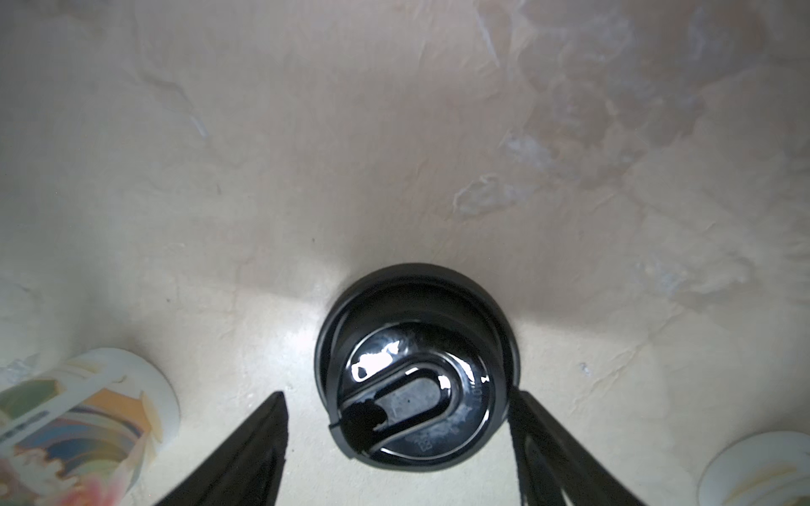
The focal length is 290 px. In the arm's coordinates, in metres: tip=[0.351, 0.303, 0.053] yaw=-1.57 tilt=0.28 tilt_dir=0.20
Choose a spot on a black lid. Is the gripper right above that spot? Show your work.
Black lid: at (417, 350)
Going straight down, the gripper lands at: (404, 379)
Offset right in the image ≈ 0.005 m
Offset up in the image ≈ 0.011 m
Image right, in the arm's axes = (cos(yaw), sin(yaw)) = (cos(-1.57), sin(-1.57)) = (0.001, -1.000)
Image up, in the arm's axes = (-sin(yaw), cos(yaw)) = (1.000, 0.001)
Move = offset right · image right + offset up · image up = 0.005 · (0.001, -1.000) + 0.011 · (1.000, 0.001) = (0.011, -0.005) m
New position = tip + move = (0.351, 0.303) + (0.011, -0.005) = (0.362, 0.298) m
Length of the move = √(0.011² + (-0.005)²) = 0.012 m
Lined up (within 0.02 m)? 0.012 < 0.02, so yes
